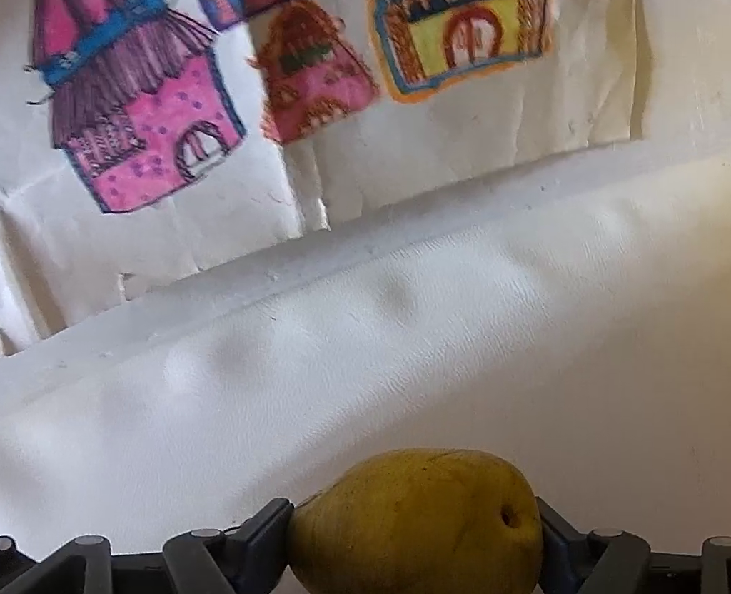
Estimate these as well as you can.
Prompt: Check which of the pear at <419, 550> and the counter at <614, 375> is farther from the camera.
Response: The counter

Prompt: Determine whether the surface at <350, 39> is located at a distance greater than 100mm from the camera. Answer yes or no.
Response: Yes

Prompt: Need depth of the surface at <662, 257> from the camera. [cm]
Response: 23.3cm

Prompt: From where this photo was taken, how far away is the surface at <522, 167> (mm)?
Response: 268mm

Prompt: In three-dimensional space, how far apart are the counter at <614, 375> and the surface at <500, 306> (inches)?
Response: 2.4in

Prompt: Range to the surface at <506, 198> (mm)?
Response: 273mm

